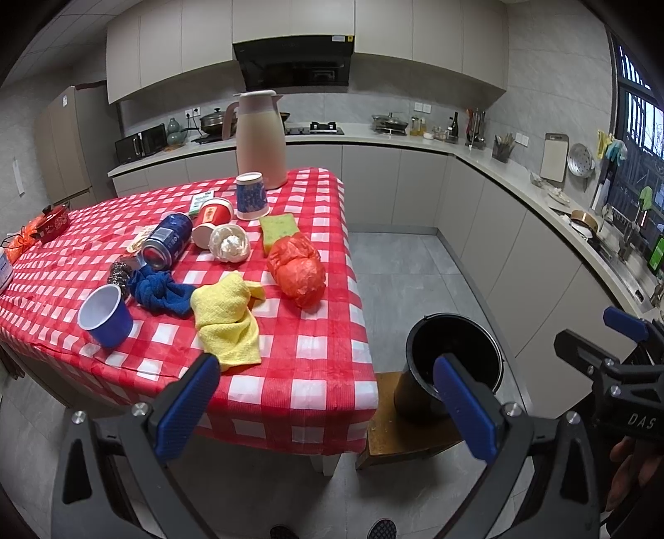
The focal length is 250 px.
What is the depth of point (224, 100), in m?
1.725
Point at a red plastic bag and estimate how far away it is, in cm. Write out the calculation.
Position in the image: (296, 266)
Endpoints: (279, 285), (319, 255)
Size in the image = sqrt((319 - 279)^2 + (285 - 255)^2) = 50 px
True size ≈ 6.2 cm
Distance = focal length * true size / size in the image = 250 * 6.2 / 50 = 31.0 cm
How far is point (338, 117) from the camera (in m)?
1.915
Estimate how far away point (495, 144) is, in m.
1.542
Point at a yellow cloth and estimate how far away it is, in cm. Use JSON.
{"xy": [227, 326], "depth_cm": 25.5}
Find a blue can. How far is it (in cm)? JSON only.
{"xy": [164, 246], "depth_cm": 34.2}
